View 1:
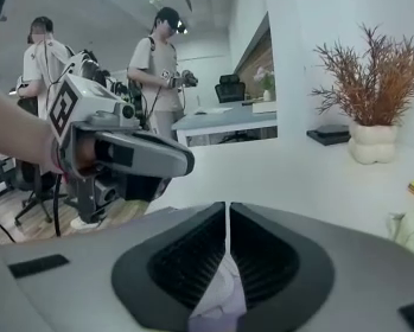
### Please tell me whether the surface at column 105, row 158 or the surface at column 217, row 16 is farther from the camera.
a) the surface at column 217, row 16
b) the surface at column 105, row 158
a

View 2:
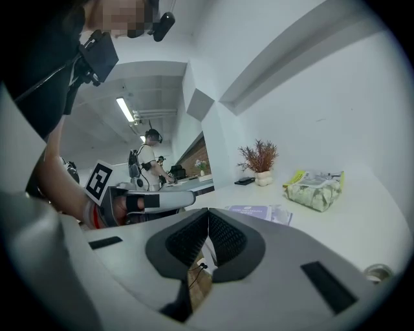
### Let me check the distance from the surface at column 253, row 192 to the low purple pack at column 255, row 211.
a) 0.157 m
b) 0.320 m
b

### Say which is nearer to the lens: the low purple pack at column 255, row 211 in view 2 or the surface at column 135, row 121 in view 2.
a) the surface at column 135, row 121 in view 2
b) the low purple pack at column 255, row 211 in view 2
b

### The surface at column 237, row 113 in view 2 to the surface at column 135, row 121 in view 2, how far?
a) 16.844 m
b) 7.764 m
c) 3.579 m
c

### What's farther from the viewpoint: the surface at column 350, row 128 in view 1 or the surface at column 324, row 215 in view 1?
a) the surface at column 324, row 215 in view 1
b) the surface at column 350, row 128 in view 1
b

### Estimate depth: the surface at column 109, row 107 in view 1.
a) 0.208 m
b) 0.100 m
a

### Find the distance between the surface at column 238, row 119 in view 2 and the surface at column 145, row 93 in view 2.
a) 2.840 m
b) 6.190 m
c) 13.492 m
a

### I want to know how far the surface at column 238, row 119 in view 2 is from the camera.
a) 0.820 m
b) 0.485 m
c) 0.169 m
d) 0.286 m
a

